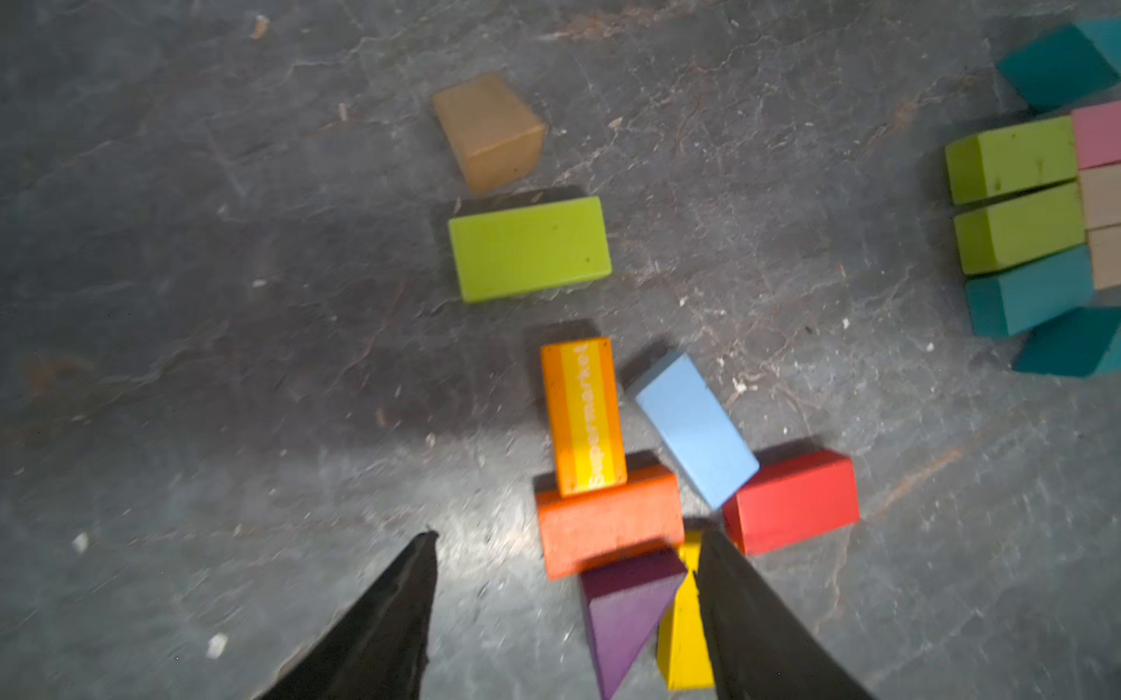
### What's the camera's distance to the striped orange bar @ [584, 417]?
Looks like 15.8 cm.

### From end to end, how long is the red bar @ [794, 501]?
It's about 6.4 cm long.

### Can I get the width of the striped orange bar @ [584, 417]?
That'd be about 2.8 cm.

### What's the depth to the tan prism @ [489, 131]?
About 12.8 cm from the camera.

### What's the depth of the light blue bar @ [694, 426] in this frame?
Approximately 16.7 cm.

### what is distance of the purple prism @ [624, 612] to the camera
Estimated at 15.0 cm.

